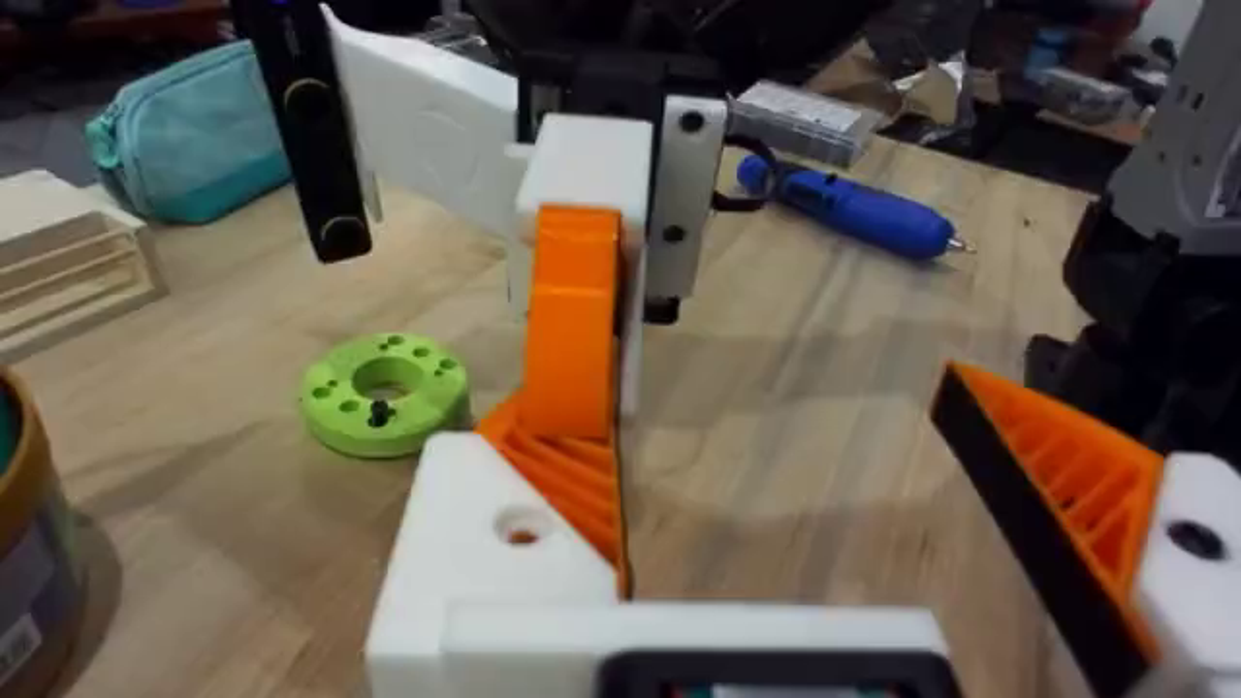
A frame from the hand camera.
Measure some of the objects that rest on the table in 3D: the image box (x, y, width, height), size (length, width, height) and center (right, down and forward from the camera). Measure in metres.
green plastic ring: [299, 333, 172, 125], [0.083, 0.082, 0.026], [-0.130, 0.027, 0.389] m

